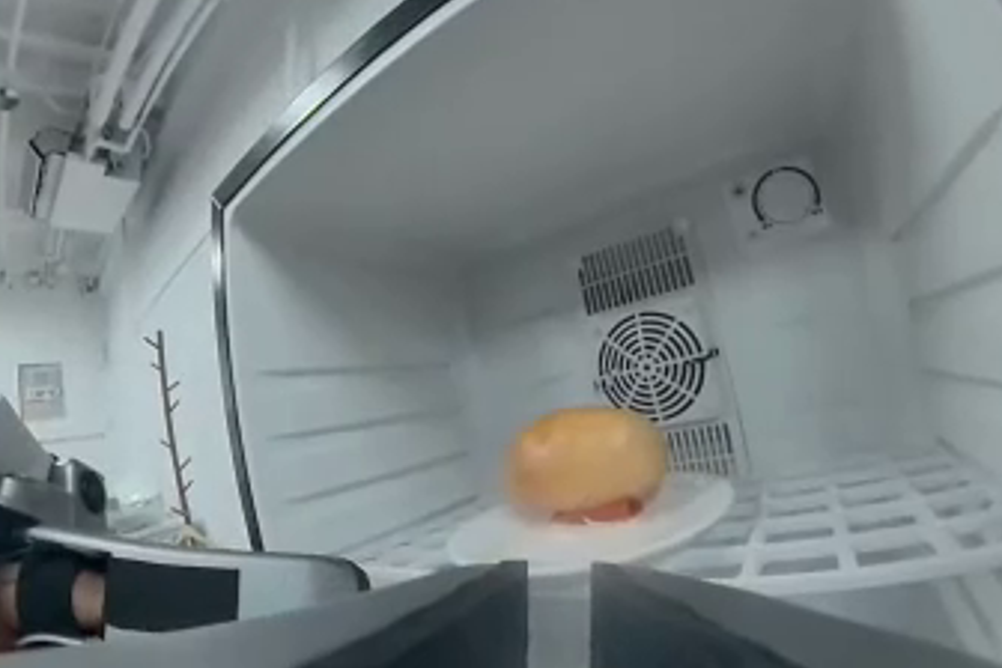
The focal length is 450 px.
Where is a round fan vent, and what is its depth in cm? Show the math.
Position in the image: (651, 365)
Endpoints: (604, 345), (701, 383)
Apparent size = sqrt((701 - 604)**2 + (383 - 345)**2) = 104 px
Physical size ~ 7.7 cm
Depth = focal length * physical size / apparent size = 450 * 7.7 / 104 = 33.3 cm
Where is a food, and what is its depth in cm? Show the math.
Position in the image: (591, 460)
Endpoints: (508, 465), (666, 465)
Apparent size = 666 - 508 = 158 px
Physical size ~ 8.4 cm
Depth = focal length * physical size / apparent size = 450 * 8.4 / 158 = 23.9 cm
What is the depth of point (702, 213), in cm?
30.6
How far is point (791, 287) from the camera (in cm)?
27.8
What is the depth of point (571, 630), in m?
0.349
